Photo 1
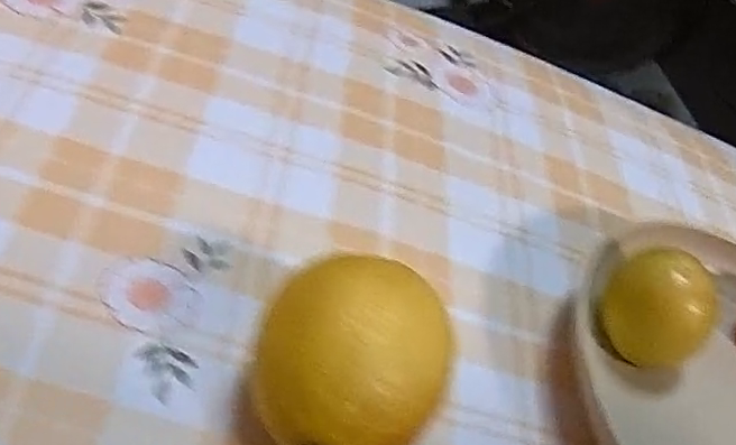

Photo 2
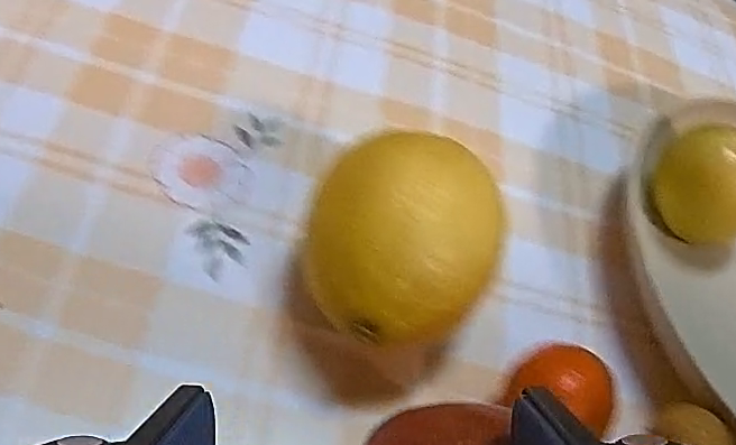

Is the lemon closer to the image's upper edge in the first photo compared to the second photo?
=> no
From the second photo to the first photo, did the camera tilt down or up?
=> up
